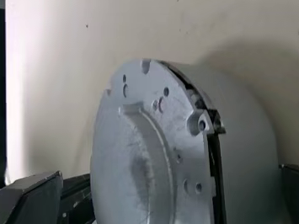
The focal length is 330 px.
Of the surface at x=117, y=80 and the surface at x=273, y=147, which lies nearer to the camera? The surface at x=273, y=147, by the look of it.
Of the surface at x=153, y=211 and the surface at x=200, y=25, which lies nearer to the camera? The surface at x=153, y=211, by the look of it.
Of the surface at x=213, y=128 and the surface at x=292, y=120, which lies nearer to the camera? The surface at x=213, y=128, by the look of it.
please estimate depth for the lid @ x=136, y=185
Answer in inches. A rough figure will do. Roughly 4 in from the viewpoint.
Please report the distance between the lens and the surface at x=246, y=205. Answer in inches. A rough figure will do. It's about 3 in away.
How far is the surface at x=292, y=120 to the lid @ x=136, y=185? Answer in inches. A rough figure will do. Best guess: 2 in.
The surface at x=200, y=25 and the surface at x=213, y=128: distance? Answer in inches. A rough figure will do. Straight line: 3 in.
